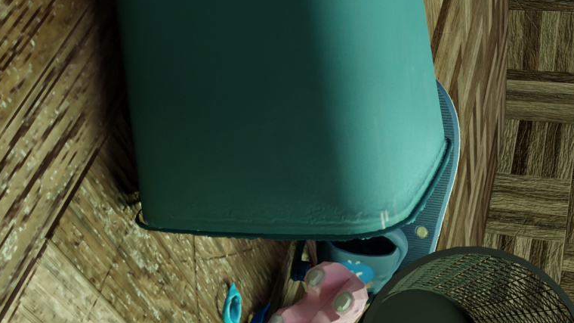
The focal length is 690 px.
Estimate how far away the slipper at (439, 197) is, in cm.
85.6
